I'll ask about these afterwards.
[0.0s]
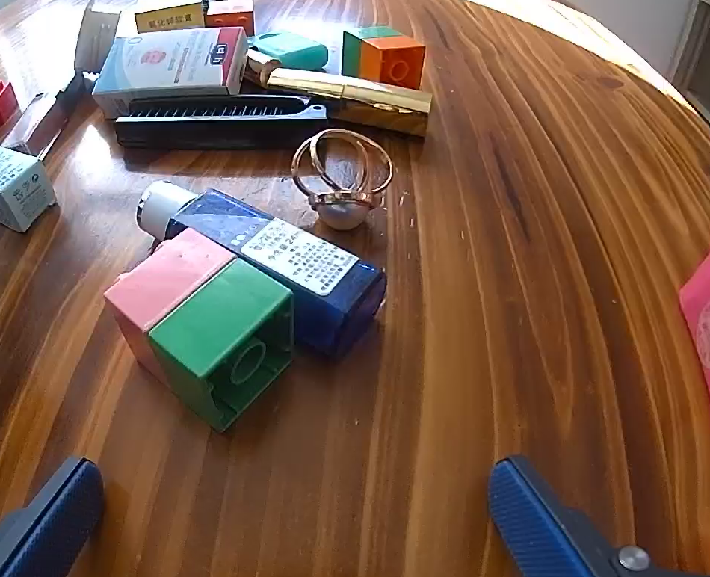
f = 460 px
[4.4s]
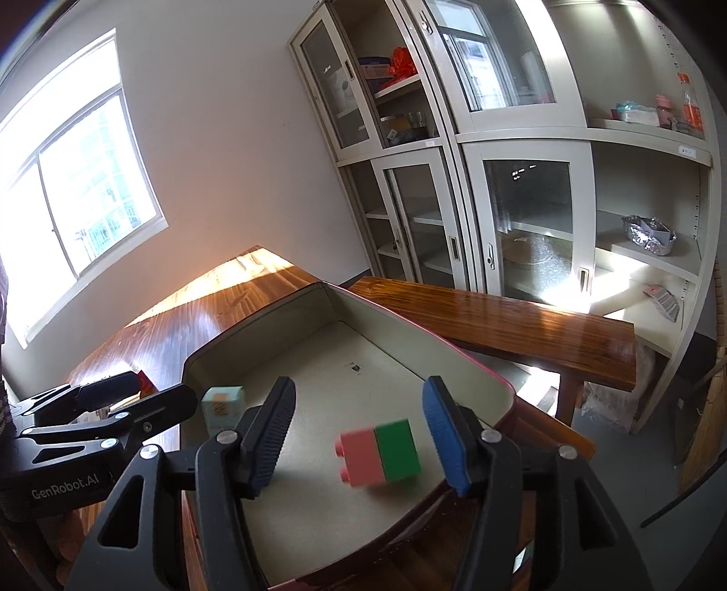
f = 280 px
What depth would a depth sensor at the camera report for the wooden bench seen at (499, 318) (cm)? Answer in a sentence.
That's 70.8 cm.
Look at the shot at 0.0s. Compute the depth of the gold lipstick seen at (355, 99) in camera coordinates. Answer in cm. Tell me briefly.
About 20.7 cm.
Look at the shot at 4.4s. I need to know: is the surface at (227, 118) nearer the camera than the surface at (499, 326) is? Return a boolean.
false
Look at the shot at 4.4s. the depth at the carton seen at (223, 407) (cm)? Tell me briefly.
Around 15.7 cm.
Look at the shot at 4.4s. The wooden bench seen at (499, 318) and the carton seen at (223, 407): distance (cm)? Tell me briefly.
roughly 72.9 cm
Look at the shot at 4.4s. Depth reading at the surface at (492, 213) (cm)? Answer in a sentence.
Its depth is about 80.3 cm.
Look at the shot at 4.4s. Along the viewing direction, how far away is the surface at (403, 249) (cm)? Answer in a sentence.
I'd say 137.7 cm.
